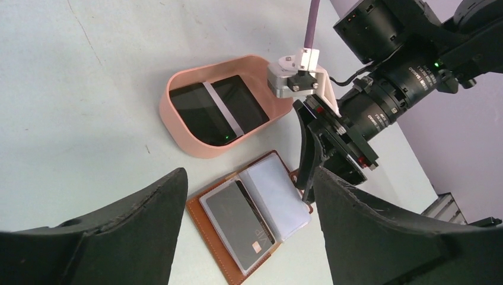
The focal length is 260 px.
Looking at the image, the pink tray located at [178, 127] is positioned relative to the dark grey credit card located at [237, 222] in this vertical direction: up.
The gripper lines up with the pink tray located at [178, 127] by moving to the left.
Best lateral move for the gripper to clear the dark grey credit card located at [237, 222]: right.
